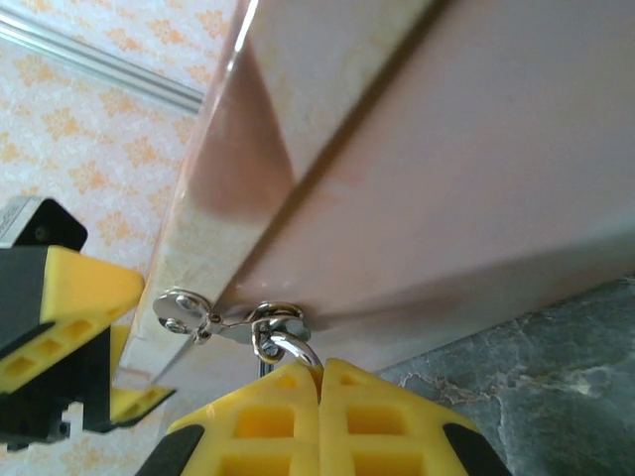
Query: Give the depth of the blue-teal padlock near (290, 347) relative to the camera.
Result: From the viewpoint of this photo, the blue-teal padlock near (290, 347) is 9.6 cm away.
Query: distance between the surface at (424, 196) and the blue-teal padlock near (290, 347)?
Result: Measured in 3D, the distance from the surface at (424, 196) to the blue-teal padlock near (290, 347) is 5.5 cm.
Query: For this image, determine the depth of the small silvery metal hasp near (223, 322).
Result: The small silvery metal hasp near (223, 322) appears at a camera distance of 10.1 cm.
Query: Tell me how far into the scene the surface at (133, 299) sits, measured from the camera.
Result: The camera is separated from the surface at (133, 299) by 16.6 cm.
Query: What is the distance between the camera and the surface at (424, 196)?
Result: The surface at (424, 196) has a depth from the camera of 5.8 cm.
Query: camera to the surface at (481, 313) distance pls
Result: The distance between the camera and the surface at (481, 313) comes out to 9.6 cm.
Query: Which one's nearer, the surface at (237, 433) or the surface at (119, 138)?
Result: Weighing the surface at (237, 433) against the surface at (119, 138) for camera distance, the nearer is the surface at (237, 433).
